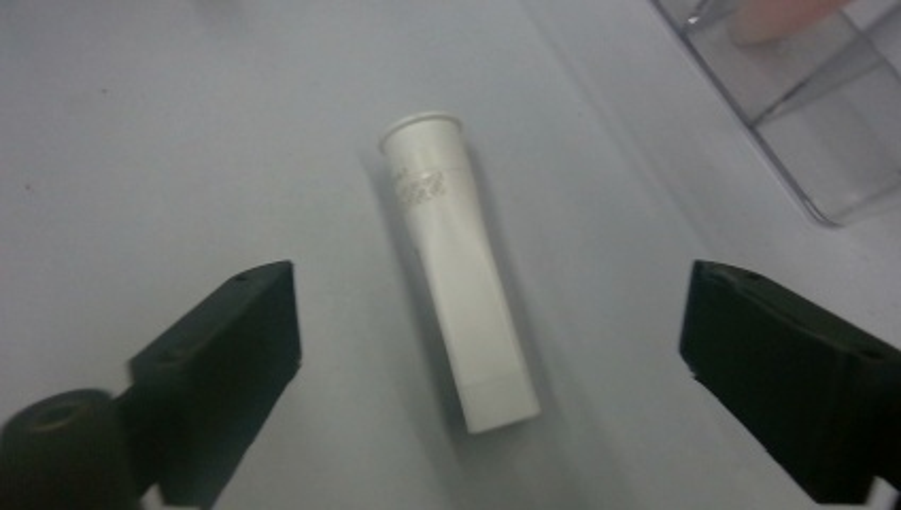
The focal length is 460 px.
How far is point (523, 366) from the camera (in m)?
0.131
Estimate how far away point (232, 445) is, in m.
0.070
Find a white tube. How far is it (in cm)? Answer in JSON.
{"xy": [462, 287], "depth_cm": 13.3}
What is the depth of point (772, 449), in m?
0.071
